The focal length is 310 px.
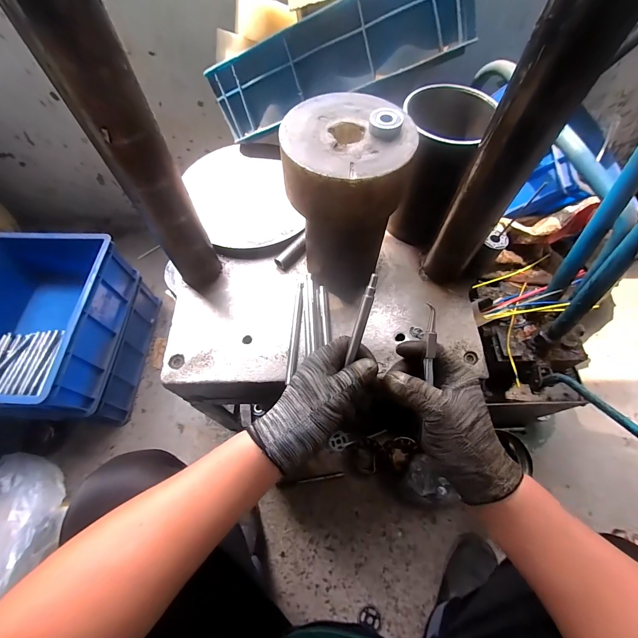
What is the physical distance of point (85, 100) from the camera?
26.4 cm

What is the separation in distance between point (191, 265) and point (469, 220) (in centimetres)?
39.1

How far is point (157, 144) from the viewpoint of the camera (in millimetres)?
324

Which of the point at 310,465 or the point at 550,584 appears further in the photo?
the point at 310,465

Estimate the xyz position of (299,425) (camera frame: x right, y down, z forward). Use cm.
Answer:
(-1.8, 9.9, 29.4)

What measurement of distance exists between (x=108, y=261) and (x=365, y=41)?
2.254 ft

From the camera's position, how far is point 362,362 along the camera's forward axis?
0.33 m

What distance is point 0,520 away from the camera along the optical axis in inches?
23.74

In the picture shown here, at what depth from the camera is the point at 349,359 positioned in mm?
341

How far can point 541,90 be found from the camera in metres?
0.27

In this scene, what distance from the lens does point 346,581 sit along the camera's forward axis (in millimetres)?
677

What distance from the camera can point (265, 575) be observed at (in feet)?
2.23

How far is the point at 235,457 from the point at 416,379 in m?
0.18

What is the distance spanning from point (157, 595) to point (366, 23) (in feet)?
2.43

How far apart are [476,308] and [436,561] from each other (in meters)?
0.57

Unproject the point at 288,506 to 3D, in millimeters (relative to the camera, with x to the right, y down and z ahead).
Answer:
(-71, 444, 743)

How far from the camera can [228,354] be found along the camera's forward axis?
455mm

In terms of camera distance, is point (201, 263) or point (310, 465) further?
point (310, 465)

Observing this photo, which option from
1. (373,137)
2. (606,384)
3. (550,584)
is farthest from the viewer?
(606,384)

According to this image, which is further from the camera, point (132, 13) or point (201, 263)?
point (132, 13)

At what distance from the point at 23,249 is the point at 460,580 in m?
1.25

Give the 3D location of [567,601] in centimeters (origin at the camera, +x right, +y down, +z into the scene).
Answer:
(19.5, 22.2, 24.3)

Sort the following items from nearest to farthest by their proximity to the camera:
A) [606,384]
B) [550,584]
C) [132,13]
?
1. [550,584]
2. [132,13]
3. [606,384]
